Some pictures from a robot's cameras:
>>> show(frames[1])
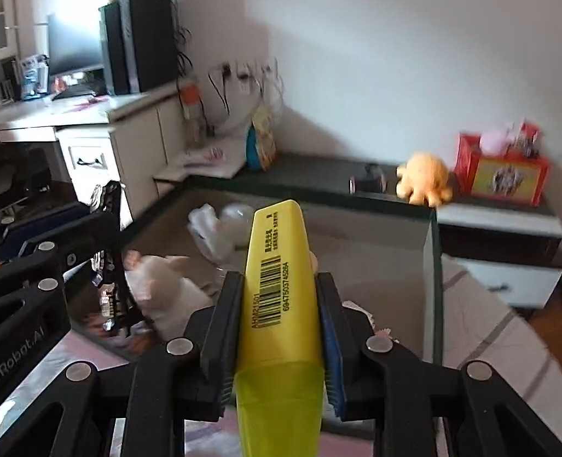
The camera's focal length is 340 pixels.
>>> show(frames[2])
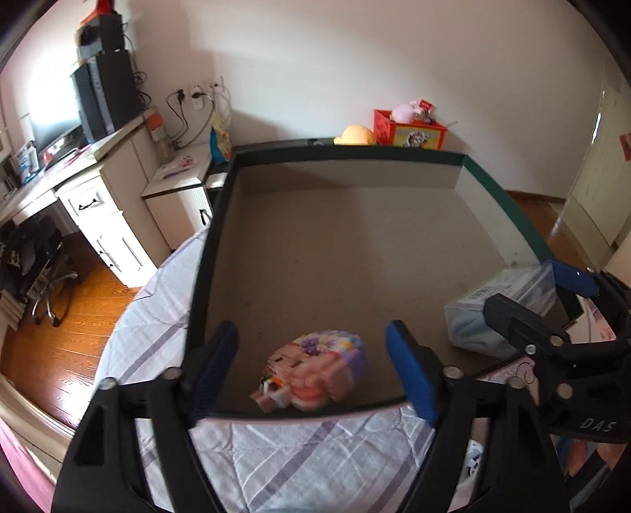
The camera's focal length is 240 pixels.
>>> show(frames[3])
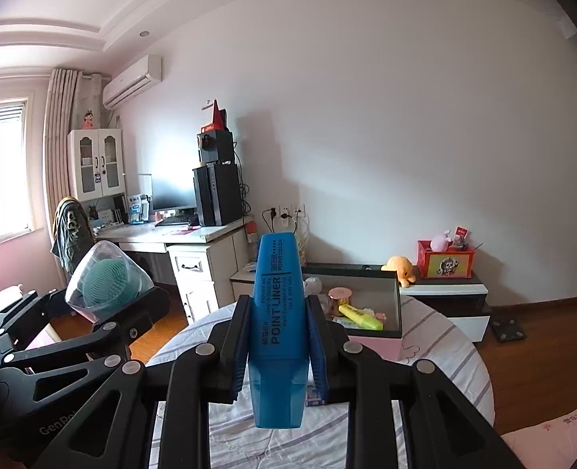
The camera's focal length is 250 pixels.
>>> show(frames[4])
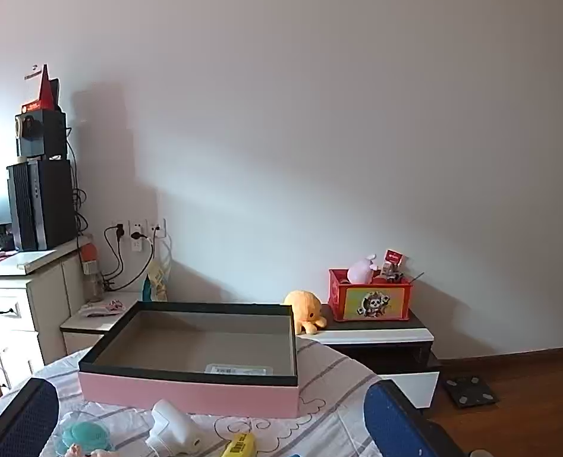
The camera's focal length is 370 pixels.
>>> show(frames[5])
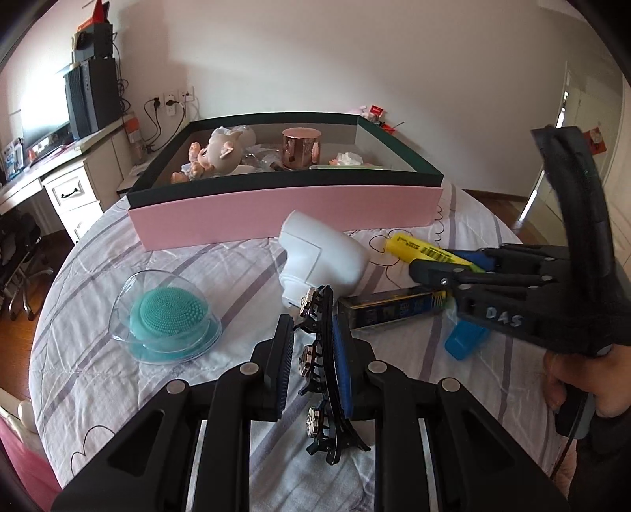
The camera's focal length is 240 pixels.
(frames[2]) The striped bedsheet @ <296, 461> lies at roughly 10.6 cm from the camera.
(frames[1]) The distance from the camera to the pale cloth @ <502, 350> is 21.9 cm.
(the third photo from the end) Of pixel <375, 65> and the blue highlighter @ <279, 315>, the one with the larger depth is pixel <375, 65>.
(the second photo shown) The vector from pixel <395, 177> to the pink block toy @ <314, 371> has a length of 23.6 cm.
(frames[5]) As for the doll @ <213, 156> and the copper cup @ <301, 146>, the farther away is the copper cup.
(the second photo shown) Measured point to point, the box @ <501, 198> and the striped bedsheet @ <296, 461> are 29.0 cm apart.
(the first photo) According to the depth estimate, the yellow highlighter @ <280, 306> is 9.8 cm from the camera.
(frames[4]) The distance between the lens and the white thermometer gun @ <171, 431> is 31.3 cm.
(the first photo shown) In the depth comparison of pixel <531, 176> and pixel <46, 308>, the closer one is pixel <46, 308>.
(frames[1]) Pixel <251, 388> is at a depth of 8.4 cm.
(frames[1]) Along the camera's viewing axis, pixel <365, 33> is 102.9 cm out.
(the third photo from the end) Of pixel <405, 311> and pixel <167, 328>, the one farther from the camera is pixel <167, 328>.
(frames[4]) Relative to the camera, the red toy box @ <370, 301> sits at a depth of 142.9 cm.
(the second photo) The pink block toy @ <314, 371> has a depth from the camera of 9.9 cm.
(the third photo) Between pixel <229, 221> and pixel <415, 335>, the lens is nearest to pixel <415, 335>.
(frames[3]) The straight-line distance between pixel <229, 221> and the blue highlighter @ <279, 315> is 142.2 cm.
